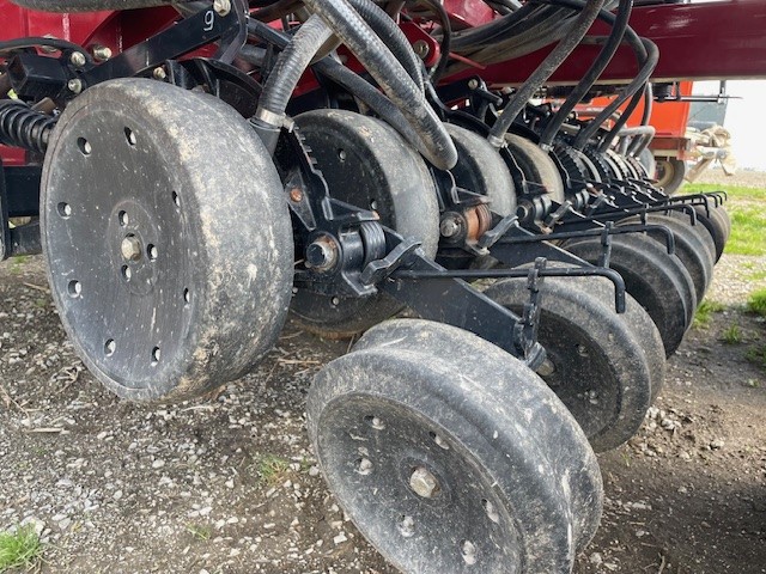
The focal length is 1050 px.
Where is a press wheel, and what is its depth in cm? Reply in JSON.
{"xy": [163, 239], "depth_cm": 132.1}
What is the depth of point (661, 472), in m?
1.77
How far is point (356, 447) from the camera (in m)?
1.35
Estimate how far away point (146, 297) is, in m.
1.37
